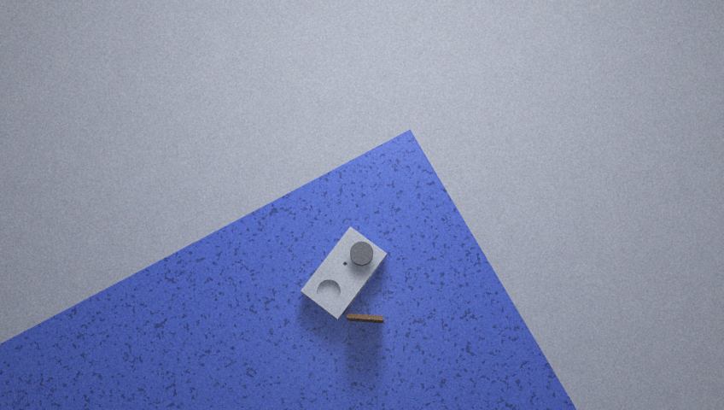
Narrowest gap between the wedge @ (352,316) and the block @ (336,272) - 0.2in
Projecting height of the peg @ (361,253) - 0.5in
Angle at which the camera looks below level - 77°
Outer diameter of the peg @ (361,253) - 1.4in
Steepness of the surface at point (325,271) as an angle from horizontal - 0°
